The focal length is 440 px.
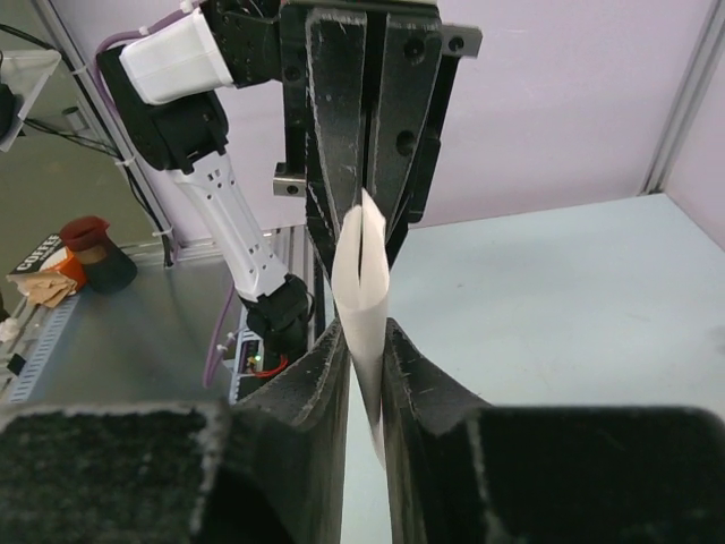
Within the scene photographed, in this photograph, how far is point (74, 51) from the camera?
664mm

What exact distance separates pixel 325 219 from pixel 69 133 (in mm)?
757

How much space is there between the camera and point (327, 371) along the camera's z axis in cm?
9.8

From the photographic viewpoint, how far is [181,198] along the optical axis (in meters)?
0.870

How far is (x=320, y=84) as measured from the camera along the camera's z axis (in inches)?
6.51

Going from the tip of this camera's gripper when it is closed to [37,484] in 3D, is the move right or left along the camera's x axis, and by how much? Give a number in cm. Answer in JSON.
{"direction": "left", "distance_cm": 2.2}

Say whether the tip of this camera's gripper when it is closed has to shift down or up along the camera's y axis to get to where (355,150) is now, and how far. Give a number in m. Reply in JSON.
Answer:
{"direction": "up", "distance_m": 0.066}

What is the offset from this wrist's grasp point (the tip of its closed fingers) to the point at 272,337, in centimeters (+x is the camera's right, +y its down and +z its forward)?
(-14.1, 7.7, 51.3)

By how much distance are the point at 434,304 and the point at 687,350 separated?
1.231ft

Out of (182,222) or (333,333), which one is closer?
(333,333)

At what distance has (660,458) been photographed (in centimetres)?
3.1

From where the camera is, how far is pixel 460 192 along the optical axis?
930 millimetres

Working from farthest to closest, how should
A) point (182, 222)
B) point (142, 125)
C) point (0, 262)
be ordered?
point (0, 262) → point (182, 222) → point (142, 125)

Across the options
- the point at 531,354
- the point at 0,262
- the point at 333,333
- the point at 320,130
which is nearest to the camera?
the point at 333,333

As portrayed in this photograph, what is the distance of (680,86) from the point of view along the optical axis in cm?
79.7

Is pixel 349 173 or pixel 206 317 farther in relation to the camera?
pixel 206 317

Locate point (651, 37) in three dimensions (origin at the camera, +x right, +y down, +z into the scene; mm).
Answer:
(480, -399, 739)

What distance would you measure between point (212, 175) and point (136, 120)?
0.094m

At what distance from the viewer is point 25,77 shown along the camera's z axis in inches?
24.98

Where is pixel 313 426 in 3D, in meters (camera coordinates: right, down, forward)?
(-0.009, 0.025, 0.071)

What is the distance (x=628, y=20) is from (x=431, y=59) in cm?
76.4

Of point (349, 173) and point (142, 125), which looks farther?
point (142, 125)

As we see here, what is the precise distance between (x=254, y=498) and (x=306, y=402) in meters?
0.033

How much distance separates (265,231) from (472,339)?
500 mm

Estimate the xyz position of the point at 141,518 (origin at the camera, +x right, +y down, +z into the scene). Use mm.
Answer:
(-15, 16, 29)

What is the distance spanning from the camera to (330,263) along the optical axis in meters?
0.212

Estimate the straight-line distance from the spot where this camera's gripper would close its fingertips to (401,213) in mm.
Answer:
84
